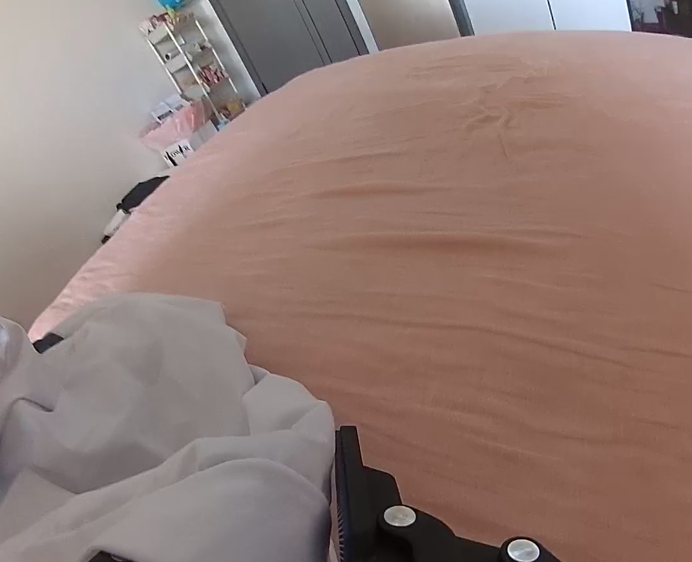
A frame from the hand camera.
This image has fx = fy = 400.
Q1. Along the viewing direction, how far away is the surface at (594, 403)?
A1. 0.179 metres

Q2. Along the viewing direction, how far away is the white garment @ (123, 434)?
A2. 0.198 metres

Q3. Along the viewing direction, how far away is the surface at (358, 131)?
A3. 0.590 metres

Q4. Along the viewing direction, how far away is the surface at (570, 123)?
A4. 0.414 metres

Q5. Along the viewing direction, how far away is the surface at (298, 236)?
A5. 0.412 metres

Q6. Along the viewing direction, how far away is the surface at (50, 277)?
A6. 1.534 metres

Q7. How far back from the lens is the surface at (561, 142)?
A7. 0.384 metres

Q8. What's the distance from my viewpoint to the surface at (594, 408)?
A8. 0.176 metres

